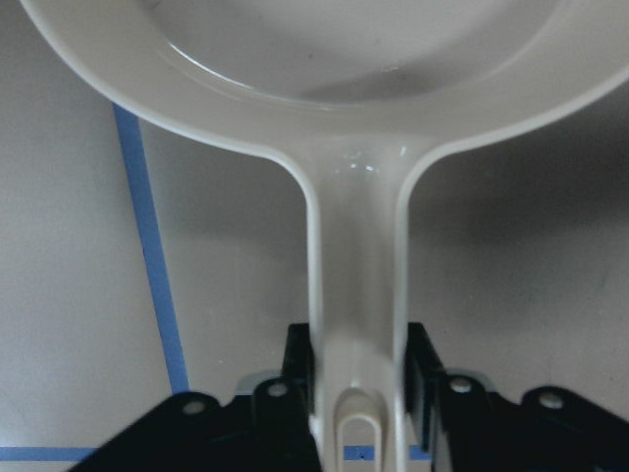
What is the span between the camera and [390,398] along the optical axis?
0.152 metres

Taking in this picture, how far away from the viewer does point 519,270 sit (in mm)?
214

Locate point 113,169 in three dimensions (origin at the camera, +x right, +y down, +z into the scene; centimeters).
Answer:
(-9.0, -3.0, 21.0)

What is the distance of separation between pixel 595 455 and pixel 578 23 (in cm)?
15.3

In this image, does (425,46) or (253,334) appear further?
(253,334)

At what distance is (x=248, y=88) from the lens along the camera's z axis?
19.6cm

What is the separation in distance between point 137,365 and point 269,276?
88 millimetres

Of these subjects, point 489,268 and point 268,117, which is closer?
point 268,117

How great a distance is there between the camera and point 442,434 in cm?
9.4

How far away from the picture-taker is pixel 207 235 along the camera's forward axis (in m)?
0.217

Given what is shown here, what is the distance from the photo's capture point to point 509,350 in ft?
0.749

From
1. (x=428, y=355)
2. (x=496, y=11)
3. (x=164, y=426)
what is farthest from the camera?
(x=496, y=11)

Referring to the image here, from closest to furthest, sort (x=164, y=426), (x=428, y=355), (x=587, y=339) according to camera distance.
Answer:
(x=164, y=426) → (x=428, y=355) → (x=587, y=339)

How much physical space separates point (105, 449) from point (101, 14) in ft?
0.478

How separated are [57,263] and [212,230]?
0.079 meters

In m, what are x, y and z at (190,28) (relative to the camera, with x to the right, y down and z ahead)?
(-0.050, -0.083, 0.187)

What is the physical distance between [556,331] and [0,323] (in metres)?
0.278

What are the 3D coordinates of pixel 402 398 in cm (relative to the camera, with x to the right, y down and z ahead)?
(2.9, 5.3, 15.0)

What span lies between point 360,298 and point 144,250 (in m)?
0.115

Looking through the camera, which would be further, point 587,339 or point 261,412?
point 587,339

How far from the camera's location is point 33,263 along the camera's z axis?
22.8cm

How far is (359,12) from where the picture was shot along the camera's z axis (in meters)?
0.183

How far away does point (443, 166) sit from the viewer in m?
0.201
